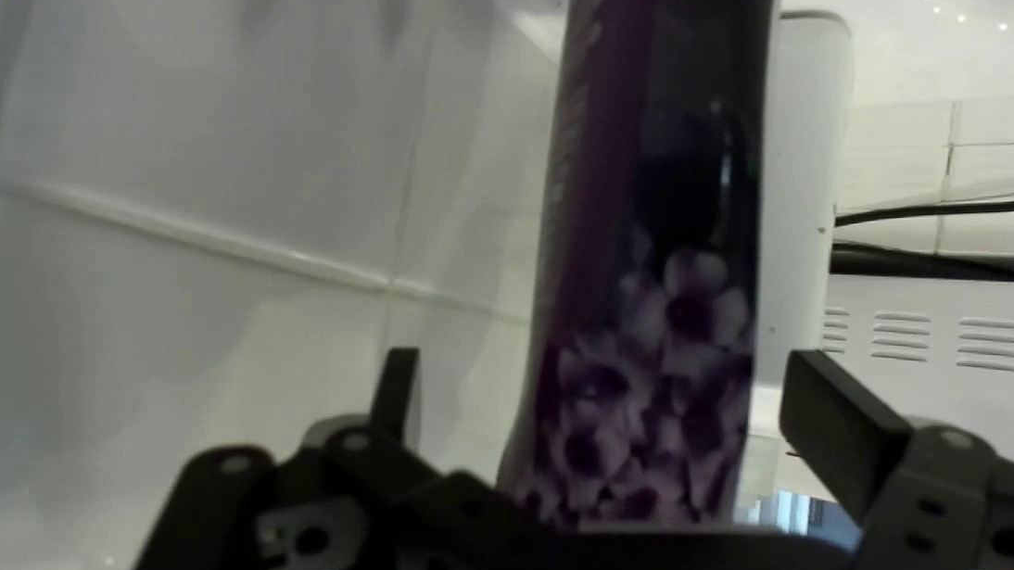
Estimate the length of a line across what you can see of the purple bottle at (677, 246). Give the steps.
Actual span ≈ 4.3 cm
Edge pixels: (542, 226), (757, 258)
Span in pixels = √((757 - 542)² + (258 - 226)²) = 217 px
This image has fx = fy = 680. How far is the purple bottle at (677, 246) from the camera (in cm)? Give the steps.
Distance from the camera = focal length · actual span / span in pixels = 680 · 4.3 / 217 = 13.5 cm
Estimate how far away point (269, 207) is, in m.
0.169
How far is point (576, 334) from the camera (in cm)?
13.4
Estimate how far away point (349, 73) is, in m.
0.187
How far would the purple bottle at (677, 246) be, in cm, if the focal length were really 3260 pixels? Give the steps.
Distance from the camera = focal length · actual span / span in pixels = 3260 · 4.3 / 217 = 64.6 cm
